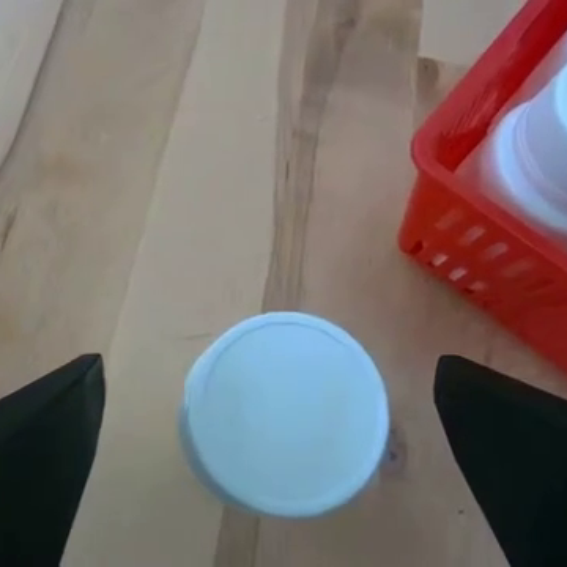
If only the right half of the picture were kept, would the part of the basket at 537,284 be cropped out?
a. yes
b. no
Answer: b. no
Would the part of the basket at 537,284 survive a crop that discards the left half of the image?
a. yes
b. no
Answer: a. yes
